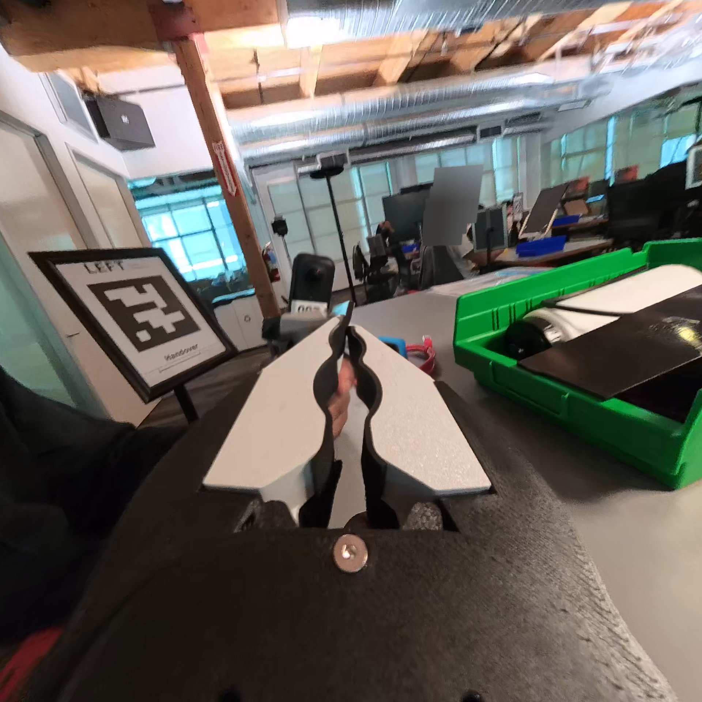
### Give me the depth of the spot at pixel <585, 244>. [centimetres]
From the viewpoint of this photo, the spot at pixel <585, 244> is 236 cm away.

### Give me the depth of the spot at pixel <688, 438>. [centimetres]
From the viewpoint of this photo, the spot at pixel <688, 438> is 15 cm away.

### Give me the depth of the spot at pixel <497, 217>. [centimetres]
From the viewpoint of this photo, the spot at pixel <497, 217> is 209 cm away.

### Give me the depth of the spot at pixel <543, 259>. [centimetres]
From the viewpoint of this photo, the spot at pixel <543, 259> is 221 cm away.

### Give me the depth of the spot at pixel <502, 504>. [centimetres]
From the viewpoint of this photo, the spot at pixel <502, 504> is 6 cm away.

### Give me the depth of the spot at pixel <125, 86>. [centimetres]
From the viewpoint of this photo, the spot at pixel <125, 86> is 327 cm away.

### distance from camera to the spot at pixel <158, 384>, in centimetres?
Looking through the camera, the spot at pixel <158, 384> is about 55 cm away.

